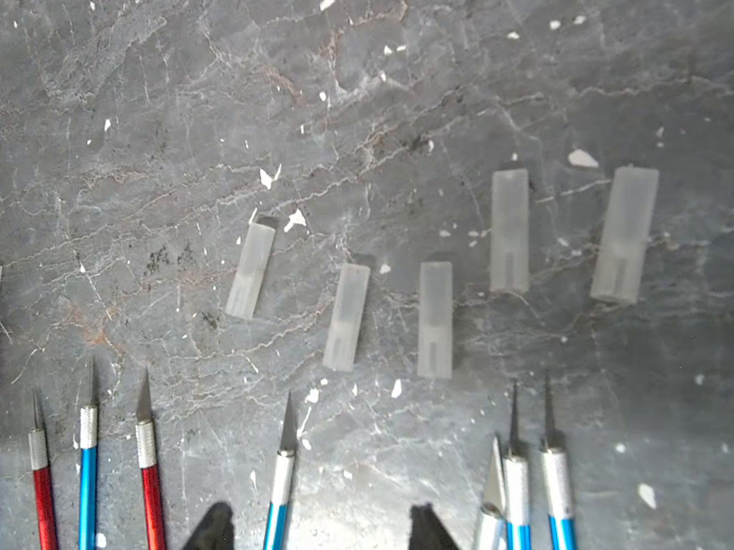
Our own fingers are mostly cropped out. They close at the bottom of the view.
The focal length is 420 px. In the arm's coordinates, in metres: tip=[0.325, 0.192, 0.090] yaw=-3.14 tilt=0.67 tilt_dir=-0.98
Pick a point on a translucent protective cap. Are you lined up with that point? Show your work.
Translucent protective cap: pixel (257, 244)
Where the gripper would land if it went straight down: (408, 436)
Offset right in the image ≈ -0.065 m
Offset up in the image ≈ 0.073 m
Image right, in the arm's axes = (cos(yaw), sin(yaw)) = (cos(-3.14), sin(-3.14)) = (-1.000, -0.002)
Image up, in the arm's axes = (-sin(yaw), cos(yaw)) = (0.002, -1.000)
Move = offset right × image right + offset up × image up = -0.065 × (-1.000, -0.002) + 0.073 × (0.002, -1.000) = (0.065, -0.073) m
Target = tip + move = (0.325, 0.192) + (0.065, -0.073) = (0.390, 0.119) m
Distance to move = √(0.065² + (-0.073)²) = 0.098 m
Lined up (within 0.02 m)? 0.098 ≥ 0.02, so no
